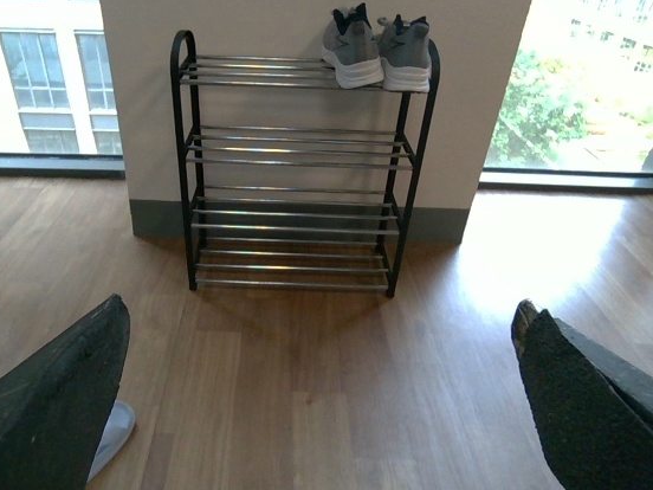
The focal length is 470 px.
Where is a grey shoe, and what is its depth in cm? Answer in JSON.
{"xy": [349, 45], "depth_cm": 80.4}
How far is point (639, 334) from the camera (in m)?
0.979
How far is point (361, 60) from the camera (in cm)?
80.6
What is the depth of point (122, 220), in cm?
134.0
